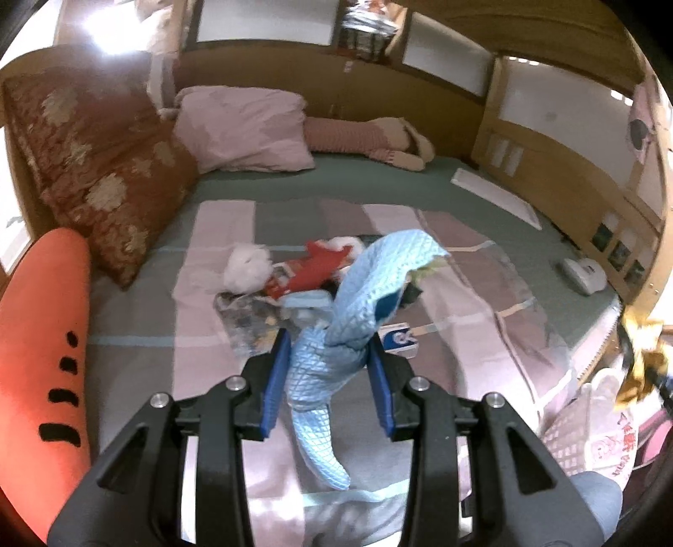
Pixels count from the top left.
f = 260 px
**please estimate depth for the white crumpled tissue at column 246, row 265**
33.9 cm

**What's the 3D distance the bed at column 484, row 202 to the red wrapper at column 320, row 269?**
94.1 cm

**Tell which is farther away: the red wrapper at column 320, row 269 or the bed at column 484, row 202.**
the bed

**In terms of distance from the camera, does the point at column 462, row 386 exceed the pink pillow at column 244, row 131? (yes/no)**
no

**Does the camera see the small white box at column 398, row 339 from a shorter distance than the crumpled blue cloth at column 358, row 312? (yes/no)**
no

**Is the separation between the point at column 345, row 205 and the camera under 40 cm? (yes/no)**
no

